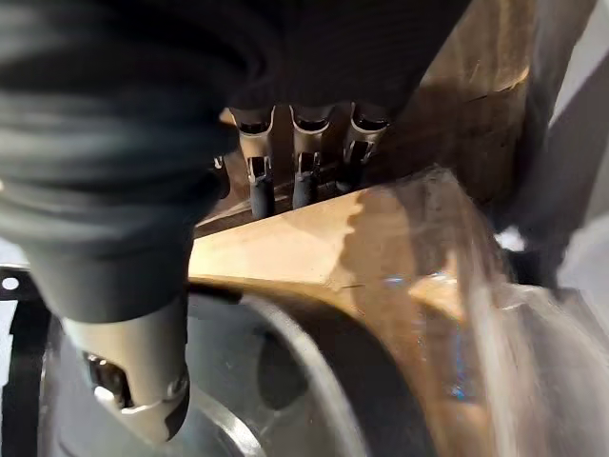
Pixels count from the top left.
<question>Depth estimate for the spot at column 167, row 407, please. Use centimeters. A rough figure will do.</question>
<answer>Roughly 8 cm.</answer>
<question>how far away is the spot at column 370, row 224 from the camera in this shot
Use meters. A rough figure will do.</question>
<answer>It's about 0.12 m away.</answer>
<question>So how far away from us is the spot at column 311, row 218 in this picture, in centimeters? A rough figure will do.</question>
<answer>That's 14 cm.</answer>
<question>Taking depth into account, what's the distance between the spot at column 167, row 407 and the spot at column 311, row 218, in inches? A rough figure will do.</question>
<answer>approx 3 in</answer>
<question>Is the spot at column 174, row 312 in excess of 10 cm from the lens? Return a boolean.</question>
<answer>False</answer>
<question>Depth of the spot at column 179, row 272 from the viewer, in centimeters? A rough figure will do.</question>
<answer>It's about 6 cm away.</answer>
